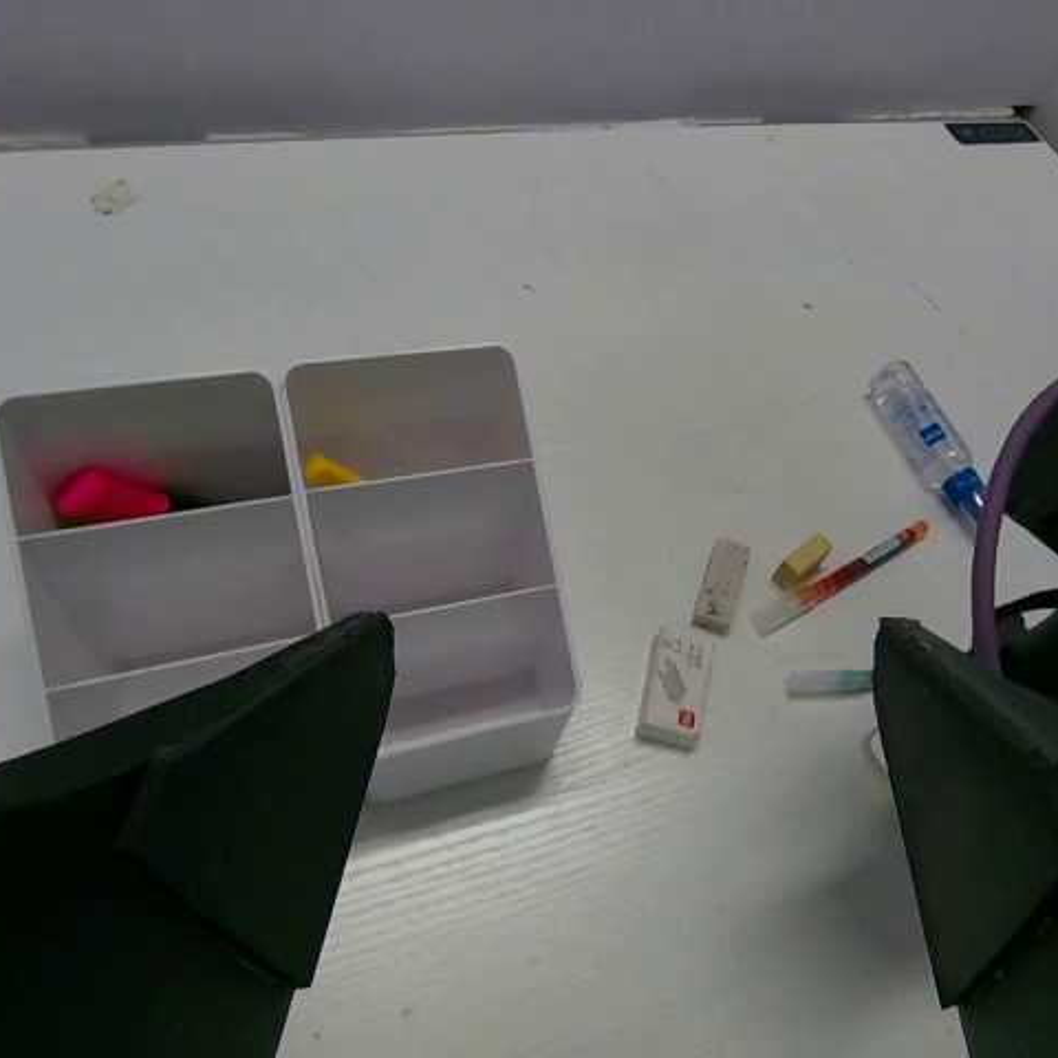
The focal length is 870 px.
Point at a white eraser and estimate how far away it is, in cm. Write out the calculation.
Position in the image: (679, 662)
Edge pixels: (666, 743), (684, 634)
Size in pixels = sqrt((684 - 666)^2 + (743 - 634)^2) = 110 px
Actual size: about 5.7 cm
Depth = focal length * actual size / size in pixels = 870 * 5.7 / 110 = 45.1 cm
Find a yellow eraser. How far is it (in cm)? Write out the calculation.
Position in the image: (796, 567)
Edge pixels: (778, 586), (825, 540)
Size in pixels = sqrt((825 - 778)^2 + (586 - 540)^2) = 66 px
Actual size: about 3.8 cm
Depth = focal length * actual size / size in pixels = 870 * 3.8 / 66 = 50.1 cm
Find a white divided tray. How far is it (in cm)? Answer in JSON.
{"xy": [150, 607], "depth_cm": 36.4}
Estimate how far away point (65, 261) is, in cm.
51.2
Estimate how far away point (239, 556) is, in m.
0.354
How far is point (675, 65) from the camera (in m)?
0.725
